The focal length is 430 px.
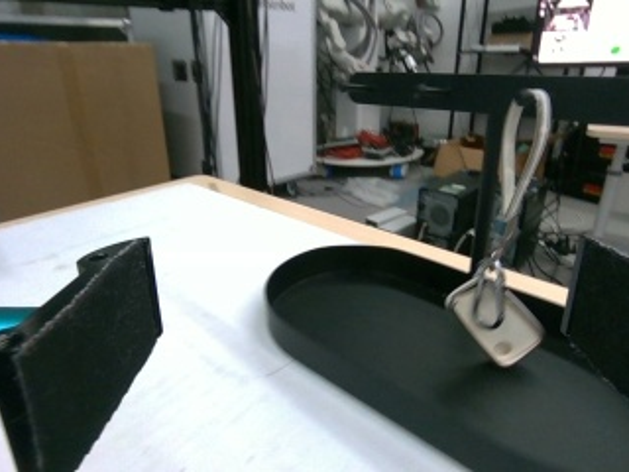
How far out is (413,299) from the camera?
385 millimetres

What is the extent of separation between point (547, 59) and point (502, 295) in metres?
1.48

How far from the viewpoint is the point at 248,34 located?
1375 millimetres

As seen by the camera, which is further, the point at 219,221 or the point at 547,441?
the point at 219,221

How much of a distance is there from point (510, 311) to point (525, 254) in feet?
5.77

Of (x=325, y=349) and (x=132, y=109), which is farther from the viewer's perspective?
(x=132, y=109)

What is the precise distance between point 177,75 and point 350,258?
225.8 cm

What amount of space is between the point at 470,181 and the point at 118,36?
5.884 ft

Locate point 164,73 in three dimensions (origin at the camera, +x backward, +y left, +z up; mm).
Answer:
(-2393, 847, 913)

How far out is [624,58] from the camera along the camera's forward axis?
132.7 centimetres

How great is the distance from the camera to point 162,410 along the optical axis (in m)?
0.27

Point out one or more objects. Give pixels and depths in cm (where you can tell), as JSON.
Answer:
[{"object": "tray", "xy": [311, 335]}, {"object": "tag", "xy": [502, 329], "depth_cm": 29.5}]

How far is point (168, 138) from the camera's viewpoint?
2.55 m

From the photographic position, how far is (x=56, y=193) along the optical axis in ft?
6.03

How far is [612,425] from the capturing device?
254 millimetres

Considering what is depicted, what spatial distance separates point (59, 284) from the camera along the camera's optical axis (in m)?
0.42

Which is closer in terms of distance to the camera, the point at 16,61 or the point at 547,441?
the point at 547,441

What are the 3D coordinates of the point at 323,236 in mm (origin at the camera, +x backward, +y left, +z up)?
(-517, -11, -1)
